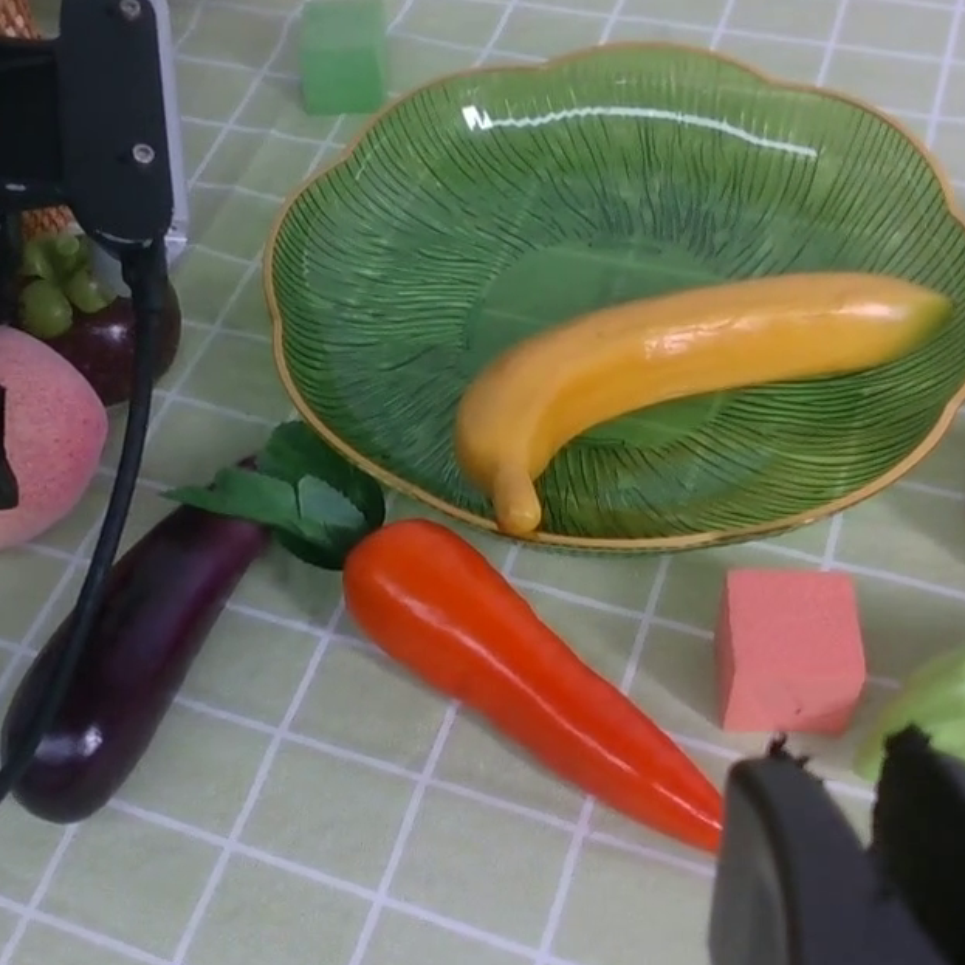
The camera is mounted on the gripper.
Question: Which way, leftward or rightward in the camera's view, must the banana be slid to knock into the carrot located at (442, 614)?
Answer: leftward

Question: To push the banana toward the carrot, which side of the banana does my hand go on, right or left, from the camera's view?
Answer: right

